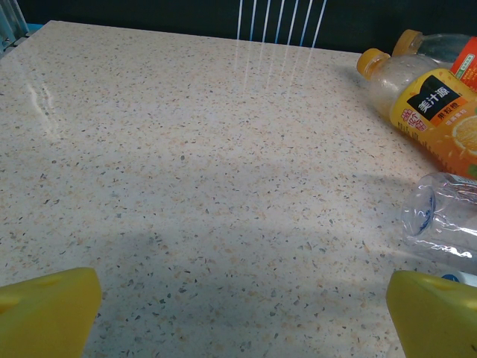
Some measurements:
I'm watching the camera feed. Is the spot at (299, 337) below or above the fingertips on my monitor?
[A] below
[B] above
[A]
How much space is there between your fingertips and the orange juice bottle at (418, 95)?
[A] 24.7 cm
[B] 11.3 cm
[A]
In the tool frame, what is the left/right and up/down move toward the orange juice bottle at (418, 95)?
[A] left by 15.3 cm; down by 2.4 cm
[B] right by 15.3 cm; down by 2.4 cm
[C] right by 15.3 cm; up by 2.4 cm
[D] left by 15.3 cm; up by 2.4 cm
[C]
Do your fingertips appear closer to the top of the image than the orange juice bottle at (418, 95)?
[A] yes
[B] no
[B]
